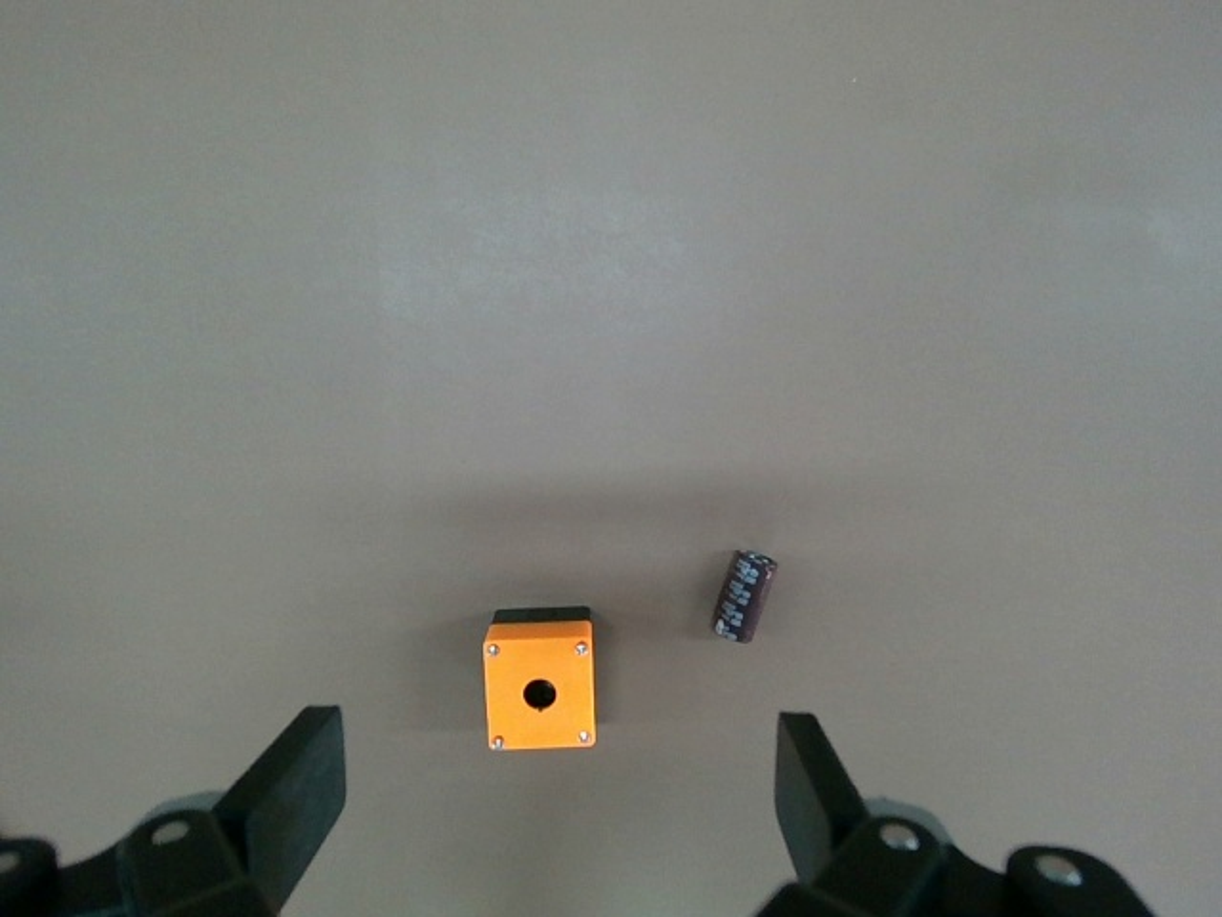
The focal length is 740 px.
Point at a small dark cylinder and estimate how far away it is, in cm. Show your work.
Location: (745, 595)
Opposite edges: (728, 638), (757, 553)
Size in pixels = √((757 − 728)² + (638 − 553)²) = 90 px
Physical size ≈ 6.5 cm
Depth = focal length × physical size ÷ size in pixels = 740 × 6.5 ÷ 90 = 53.4 cm
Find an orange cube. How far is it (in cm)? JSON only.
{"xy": [541, 684], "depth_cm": 50.6}
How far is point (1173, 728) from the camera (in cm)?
58.4
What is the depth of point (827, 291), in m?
0.524
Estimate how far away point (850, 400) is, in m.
0.536
